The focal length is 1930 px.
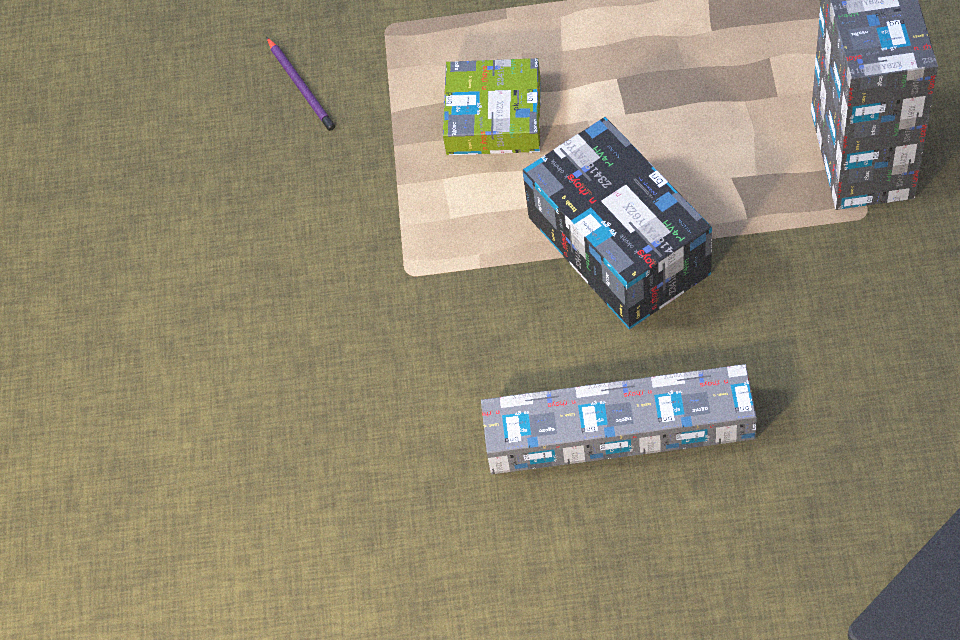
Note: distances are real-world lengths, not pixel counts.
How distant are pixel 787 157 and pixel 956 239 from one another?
14.7 centimetres

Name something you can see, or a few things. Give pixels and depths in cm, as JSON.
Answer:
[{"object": "box", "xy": [619, 419], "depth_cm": 137.9}]

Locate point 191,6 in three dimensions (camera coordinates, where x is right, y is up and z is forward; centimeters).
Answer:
(-24.8, 26.9, 165.8)

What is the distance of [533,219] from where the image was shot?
1.506 m

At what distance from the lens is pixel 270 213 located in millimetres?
1541

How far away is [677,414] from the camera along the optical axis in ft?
4.515

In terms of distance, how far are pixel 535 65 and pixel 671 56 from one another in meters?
0.116

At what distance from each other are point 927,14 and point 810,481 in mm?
436

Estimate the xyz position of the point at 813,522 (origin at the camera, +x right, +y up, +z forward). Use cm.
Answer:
(23.5, -14.3, 136.3)

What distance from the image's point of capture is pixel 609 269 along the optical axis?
4.638 ft

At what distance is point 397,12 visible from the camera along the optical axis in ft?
5.358

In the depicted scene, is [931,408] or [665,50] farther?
[665,50]

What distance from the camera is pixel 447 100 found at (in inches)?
60.87

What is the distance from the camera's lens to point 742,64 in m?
1.571

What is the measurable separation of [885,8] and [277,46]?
51.8cm

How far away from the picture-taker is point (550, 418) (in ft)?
4.541

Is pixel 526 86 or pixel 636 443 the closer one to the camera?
pixel 636 443
